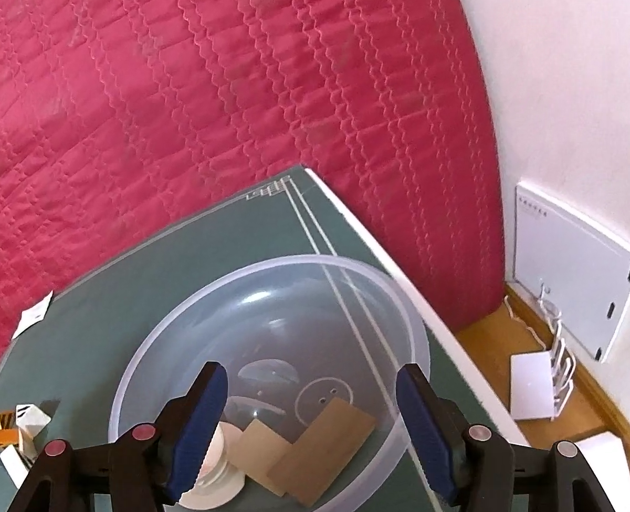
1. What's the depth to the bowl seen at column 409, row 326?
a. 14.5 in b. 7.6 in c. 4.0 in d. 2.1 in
b
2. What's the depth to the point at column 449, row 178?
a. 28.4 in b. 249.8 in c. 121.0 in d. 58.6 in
a
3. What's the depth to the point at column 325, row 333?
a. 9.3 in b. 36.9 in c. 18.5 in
a
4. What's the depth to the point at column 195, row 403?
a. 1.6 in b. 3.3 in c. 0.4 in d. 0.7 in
b
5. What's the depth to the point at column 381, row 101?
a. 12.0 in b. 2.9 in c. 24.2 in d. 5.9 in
c
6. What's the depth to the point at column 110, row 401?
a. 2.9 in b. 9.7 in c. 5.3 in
b
